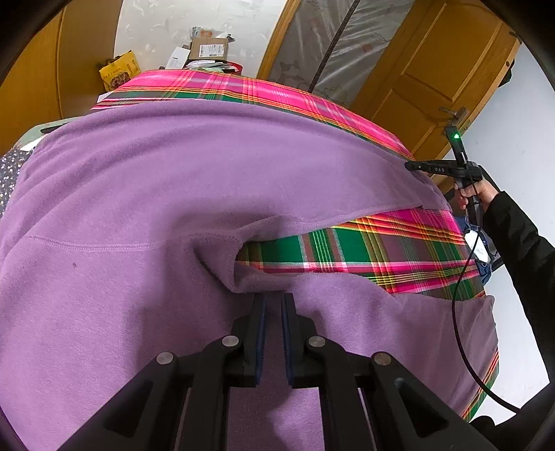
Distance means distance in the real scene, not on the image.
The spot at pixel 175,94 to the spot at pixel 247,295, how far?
33.4 cm
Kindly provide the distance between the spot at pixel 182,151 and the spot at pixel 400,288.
26.1 cm
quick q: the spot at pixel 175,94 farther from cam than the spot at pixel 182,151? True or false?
true
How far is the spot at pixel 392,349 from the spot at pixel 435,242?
22.1 cm
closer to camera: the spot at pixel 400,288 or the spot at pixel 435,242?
the spot at pixel 400,288
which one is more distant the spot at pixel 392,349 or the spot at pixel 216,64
the spot at pixel 216,64
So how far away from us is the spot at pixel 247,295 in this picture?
12.9 cm
